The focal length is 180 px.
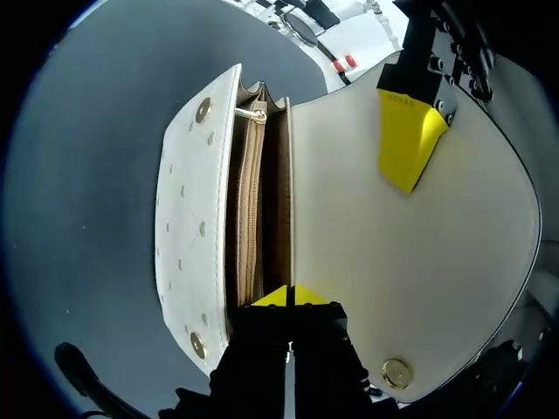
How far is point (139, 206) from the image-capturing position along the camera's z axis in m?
0.148

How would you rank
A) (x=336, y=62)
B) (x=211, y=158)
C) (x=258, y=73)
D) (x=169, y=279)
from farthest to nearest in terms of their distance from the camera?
(x=336, y=62), (x=258, y=73), (x=169, y=279), (x=211, y=158)

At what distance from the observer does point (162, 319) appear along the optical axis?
0.500 ft

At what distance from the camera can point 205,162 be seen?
0.096m

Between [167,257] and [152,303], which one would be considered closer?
[167,257]

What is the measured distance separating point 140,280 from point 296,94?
44.6cm

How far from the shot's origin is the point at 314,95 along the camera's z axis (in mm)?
415

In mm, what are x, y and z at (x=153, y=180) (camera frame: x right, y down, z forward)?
(-150, -40, 160)

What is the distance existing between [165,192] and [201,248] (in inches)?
3.23

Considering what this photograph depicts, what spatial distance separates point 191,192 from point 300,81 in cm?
43.2

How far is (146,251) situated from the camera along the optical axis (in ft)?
0.497

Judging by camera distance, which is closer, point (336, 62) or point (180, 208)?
point (180, 208)

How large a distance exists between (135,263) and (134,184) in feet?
0.273

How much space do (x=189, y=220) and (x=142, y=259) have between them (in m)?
0.114

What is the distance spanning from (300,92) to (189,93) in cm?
28.0

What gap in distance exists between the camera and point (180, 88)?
17.0 cm

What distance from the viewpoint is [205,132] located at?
0.324 feet

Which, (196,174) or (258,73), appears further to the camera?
(258,73)

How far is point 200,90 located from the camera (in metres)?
0.193

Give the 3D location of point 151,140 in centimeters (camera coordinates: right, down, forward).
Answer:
(-15.7, -8.6, 15.4)

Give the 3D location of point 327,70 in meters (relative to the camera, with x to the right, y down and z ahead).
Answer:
(0.593, -2.308, 2.198)

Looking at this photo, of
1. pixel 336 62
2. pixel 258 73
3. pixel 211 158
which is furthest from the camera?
pixel 336 62

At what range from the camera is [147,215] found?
154 mm
